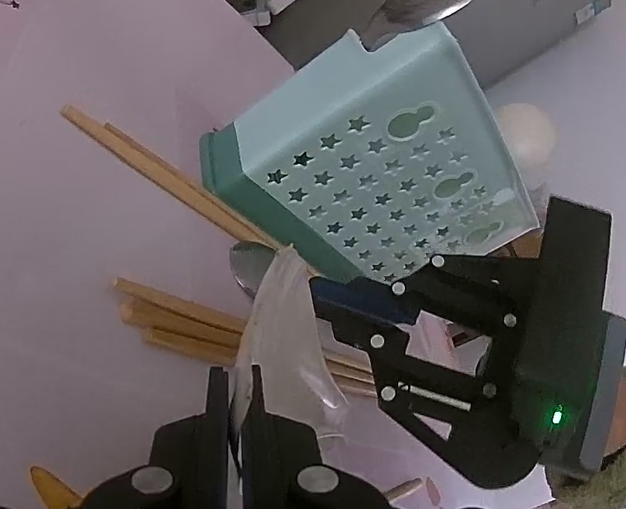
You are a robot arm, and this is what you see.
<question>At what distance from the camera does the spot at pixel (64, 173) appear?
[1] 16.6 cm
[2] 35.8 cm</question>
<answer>1</answer>
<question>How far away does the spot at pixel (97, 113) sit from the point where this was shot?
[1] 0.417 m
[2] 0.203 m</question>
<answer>2</answer>
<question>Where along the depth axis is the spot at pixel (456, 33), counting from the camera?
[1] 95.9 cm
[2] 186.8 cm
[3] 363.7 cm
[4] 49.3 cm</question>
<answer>2</answer>
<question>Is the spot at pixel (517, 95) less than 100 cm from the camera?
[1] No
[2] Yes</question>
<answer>1</answer>
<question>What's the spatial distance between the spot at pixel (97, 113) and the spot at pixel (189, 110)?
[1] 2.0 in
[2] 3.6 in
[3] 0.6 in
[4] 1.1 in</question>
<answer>2</answer>
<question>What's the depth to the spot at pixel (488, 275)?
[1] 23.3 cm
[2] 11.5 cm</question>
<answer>1</answer>
